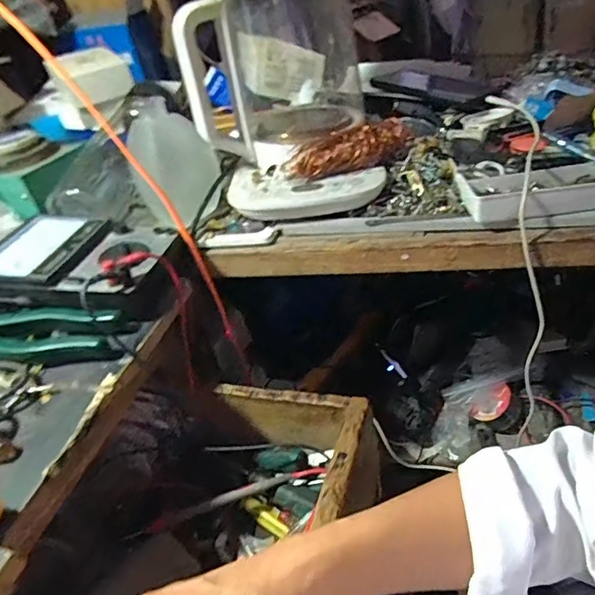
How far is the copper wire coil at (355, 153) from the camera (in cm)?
55.3
